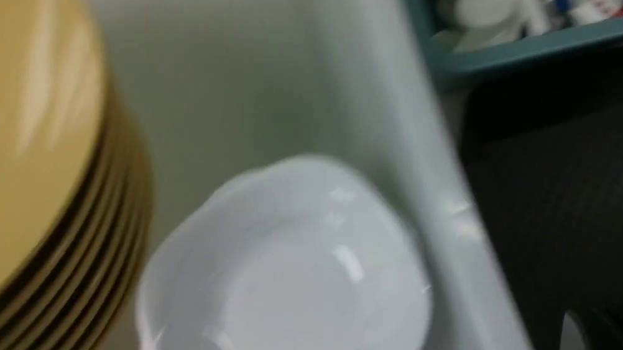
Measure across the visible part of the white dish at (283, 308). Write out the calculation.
Actual size ≈ 13.3 cm
Opposite edges: (140, 288), (429, 288)
Size in pixels = 429 - 140 = 289 px
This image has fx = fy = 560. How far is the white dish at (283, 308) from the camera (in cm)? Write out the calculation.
Distance from the camera = focal length × actual size / size in pixels = 560 × 13.3 / 289 = 25.8 cm
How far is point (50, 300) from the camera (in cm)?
24.1
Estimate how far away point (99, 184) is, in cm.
24.2
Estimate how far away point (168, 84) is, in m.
0.431
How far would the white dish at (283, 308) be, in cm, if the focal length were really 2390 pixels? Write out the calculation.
Distance from the camera = focal length × actual size / size in pixels = 2390 × 13.3 / 289 = 110.0 cm
